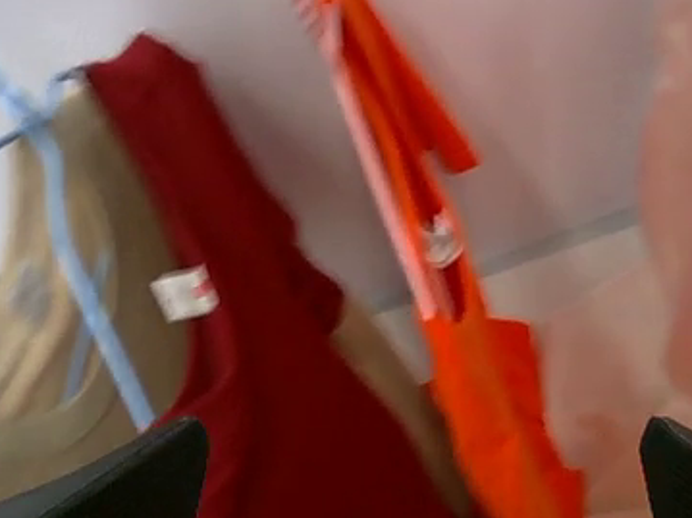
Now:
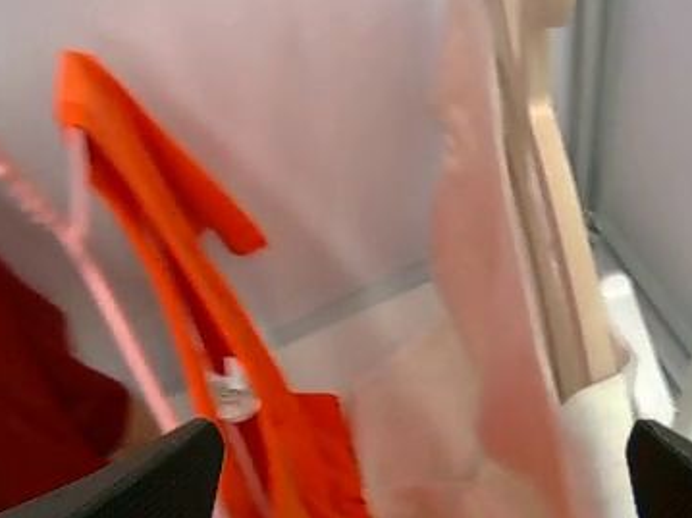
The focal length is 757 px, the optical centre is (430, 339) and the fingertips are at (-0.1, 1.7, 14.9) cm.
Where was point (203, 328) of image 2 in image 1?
[422, 193]
